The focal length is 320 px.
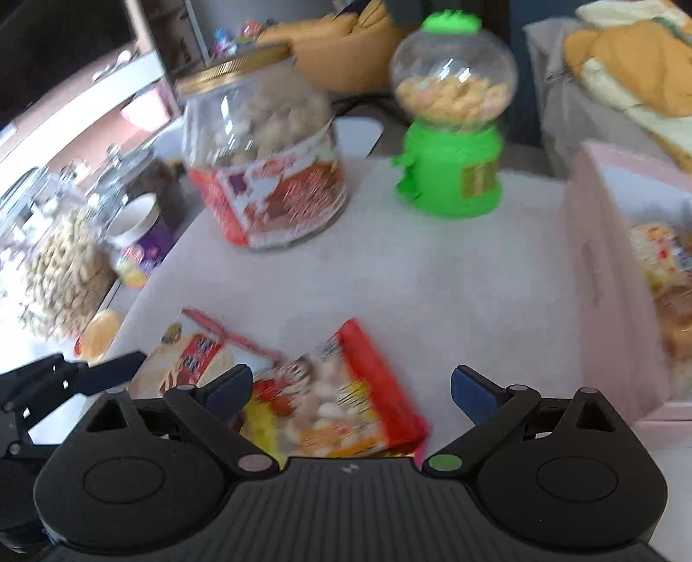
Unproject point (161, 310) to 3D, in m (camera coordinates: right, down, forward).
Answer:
(-0.152, 0.014, 0.226)

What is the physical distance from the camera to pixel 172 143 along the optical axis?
661mm

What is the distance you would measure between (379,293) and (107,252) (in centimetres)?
43.2

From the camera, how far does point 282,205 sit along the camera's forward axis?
0.211 m

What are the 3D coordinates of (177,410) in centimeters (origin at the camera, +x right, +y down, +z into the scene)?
(-4.4, 3.0, 7.0)

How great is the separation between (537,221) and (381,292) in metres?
0.140

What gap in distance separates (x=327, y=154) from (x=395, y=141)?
131.6cm

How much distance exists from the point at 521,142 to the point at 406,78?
1.402m

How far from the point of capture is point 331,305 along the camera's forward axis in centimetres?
20.2

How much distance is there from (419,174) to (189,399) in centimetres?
21.3

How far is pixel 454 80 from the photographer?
0.534 feet

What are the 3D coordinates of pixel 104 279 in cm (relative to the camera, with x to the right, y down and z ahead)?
(-40.0, -2.1, 41.1)

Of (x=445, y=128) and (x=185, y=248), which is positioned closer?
(x=445, y=128)

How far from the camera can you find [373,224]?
9.50 inches

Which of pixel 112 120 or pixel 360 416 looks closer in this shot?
pixel 360 416

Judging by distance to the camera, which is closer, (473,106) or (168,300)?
(473,106)

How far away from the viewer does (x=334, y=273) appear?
21.8 centimetres

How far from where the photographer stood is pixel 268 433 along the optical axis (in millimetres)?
131

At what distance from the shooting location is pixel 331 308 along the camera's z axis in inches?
7.91

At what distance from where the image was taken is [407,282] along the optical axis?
8.01 inches

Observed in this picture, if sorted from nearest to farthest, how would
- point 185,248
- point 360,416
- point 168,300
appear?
1. point 360,416
2. point 168,300
3. point 185,248

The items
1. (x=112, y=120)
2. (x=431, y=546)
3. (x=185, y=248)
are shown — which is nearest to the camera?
(x=431, y=546)

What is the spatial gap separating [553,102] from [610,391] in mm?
1121
